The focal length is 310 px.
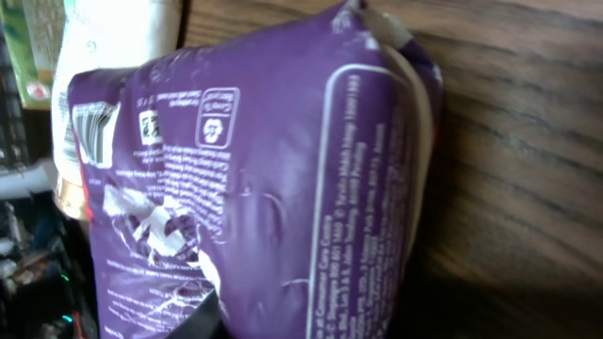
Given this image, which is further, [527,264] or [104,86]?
[104,86]

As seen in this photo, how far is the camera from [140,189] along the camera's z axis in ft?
0.286

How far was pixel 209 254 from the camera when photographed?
0.224 feet

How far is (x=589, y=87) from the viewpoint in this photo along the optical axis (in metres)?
0.062

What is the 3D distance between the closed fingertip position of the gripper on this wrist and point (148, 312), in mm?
48

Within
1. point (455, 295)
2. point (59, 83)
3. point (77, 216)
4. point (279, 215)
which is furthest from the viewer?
point (77, 216)

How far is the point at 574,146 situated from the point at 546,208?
15mm

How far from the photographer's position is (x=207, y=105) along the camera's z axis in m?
0.068

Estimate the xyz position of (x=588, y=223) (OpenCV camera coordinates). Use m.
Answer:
(0.062, 0.012, 0.065)

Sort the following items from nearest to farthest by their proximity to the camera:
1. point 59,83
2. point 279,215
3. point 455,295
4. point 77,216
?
point 279,215, point 455,295, point 59,83, point 77,216

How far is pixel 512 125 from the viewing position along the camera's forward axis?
7.1cm

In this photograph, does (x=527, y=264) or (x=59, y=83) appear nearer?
(x=527, y=264)

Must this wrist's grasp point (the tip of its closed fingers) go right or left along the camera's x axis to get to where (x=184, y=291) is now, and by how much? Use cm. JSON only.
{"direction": "left", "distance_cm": 3.3}

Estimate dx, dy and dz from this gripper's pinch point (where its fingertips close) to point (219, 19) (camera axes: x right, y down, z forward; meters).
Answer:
(-0.038, -0.107, 0.053)

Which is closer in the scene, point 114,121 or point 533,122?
point 533,122

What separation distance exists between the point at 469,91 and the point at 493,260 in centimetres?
4.4

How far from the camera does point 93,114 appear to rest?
9.5 centimetres

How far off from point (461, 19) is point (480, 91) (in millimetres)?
19

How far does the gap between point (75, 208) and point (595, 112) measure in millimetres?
245

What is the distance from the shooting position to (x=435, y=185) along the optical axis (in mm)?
86

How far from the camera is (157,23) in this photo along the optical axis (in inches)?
6.15

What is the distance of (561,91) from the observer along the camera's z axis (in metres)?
0.065

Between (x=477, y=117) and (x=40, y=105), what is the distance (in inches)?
12.38

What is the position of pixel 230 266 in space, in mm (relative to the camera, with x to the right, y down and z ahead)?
(-14, 20, 63)

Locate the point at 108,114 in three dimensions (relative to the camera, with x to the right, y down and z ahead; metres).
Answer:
(-0.057, -0.016, 0.092)

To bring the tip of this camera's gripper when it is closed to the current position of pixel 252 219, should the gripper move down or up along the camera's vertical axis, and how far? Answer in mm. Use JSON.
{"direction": "up", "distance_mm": 25}
